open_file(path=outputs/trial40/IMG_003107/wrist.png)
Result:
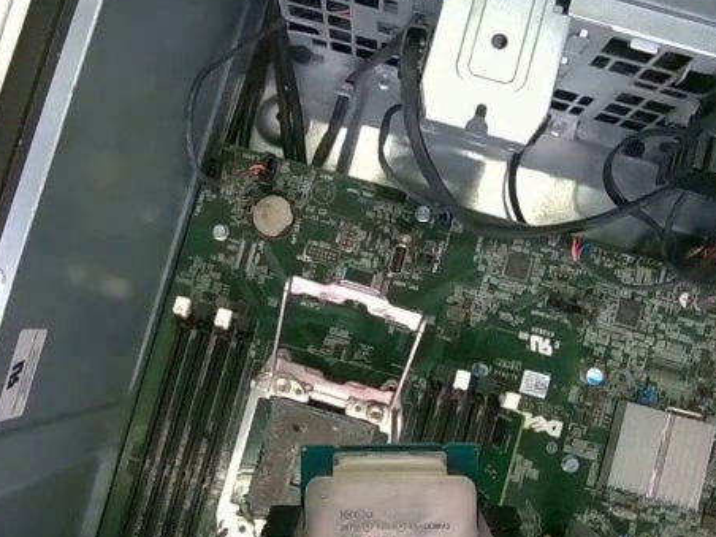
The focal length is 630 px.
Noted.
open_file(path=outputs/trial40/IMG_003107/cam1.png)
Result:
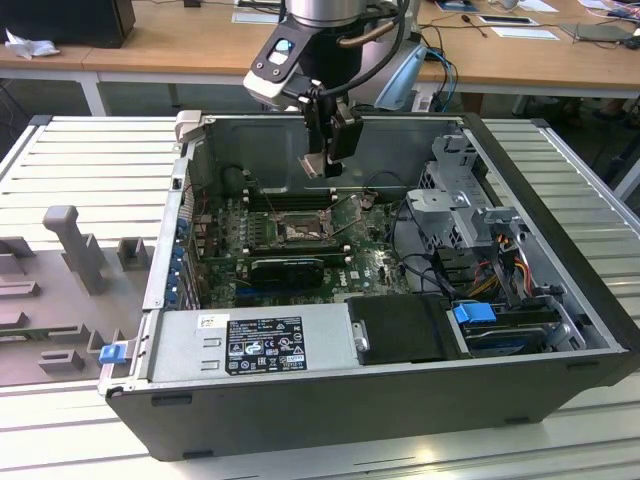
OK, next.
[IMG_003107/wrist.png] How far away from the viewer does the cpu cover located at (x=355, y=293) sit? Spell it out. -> thirty-one centimetres
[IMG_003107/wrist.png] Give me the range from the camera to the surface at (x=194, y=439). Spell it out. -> thirty centimetres
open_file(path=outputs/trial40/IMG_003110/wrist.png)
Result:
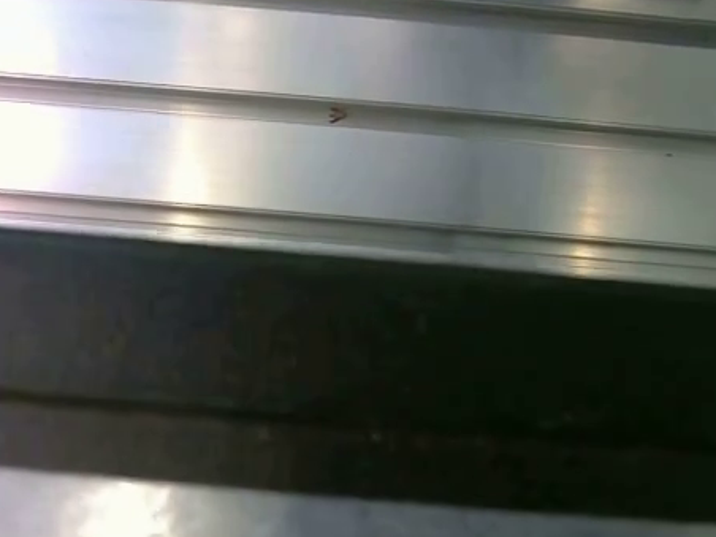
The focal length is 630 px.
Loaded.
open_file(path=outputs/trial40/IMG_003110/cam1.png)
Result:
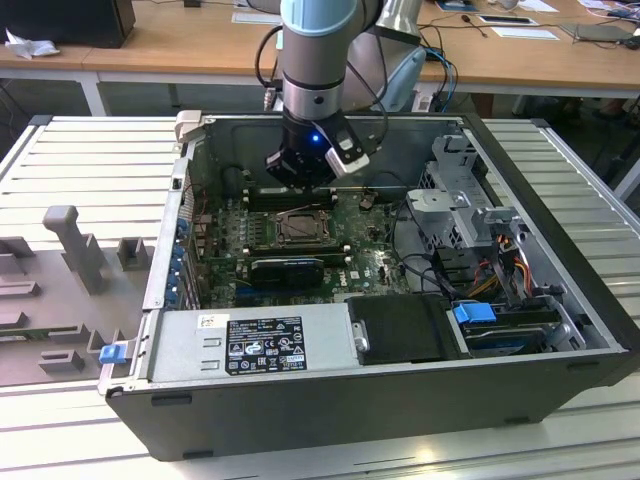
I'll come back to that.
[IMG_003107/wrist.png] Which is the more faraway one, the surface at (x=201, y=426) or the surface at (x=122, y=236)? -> the surface at (x=201, y=426)
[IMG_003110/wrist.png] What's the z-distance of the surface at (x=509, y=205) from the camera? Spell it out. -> twenty-one centimetres
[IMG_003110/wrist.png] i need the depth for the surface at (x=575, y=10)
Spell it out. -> twenty-two centimetres
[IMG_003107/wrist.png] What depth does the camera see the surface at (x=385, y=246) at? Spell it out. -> thirty-one centimetres
